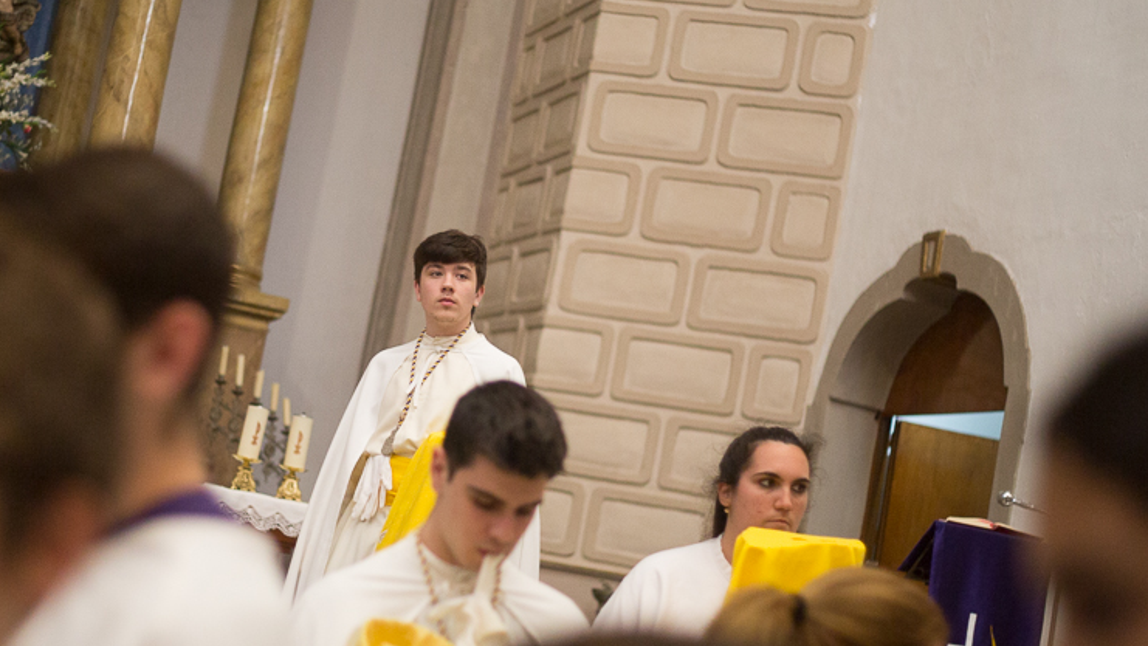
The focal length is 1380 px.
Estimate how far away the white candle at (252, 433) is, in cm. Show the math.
Edge pixels: (259, 404), (246, 460)
Actual span ≈ 26.7 cm
Span in the image = √((259 − 246)² + (460 − 404)²) = 57 px
Depth = focal length × actual span ÷ span in the image = 1380 × 26.7 ÷ 57 = 646.4 cm
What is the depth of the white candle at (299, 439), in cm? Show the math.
Edge pixels: (302, 414), (294, 472)
Actual span ≈ 27.6 cm
Span in the image = √((302 − 294)² + (472 − 414)²) = 59 px
Depth = focal length × actual span ÷ span in the image = 1380 × 27.6 ÷ 59 = 645.6 cm
